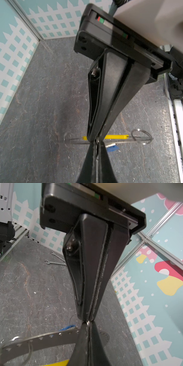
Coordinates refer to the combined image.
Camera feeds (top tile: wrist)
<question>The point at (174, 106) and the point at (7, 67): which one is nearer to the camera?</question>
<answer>The point at (174, 106)</answer>
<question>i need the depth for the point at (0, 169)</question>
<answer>425 mm</answer>
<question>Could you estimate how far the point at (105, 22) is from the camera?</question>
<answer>86 mm</answer>
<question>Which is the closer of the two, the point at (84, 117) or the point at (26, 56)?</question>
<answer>The point at (84, 117)</answer>
